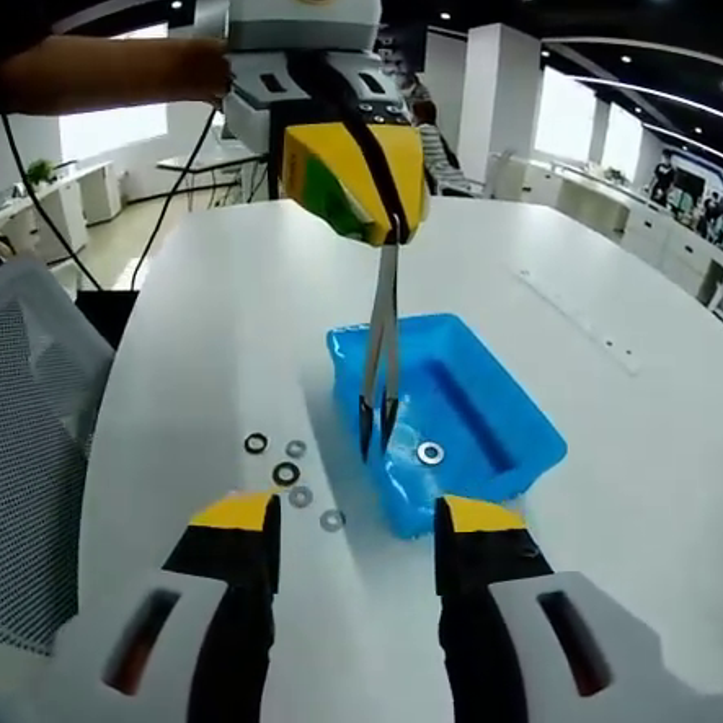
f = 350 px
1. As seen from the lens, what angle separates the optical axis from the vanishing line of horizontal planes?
~41°
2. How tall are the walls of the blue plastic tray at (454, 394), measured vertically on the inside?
~1.9 inches
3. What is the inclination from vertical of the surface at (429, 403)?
~89°
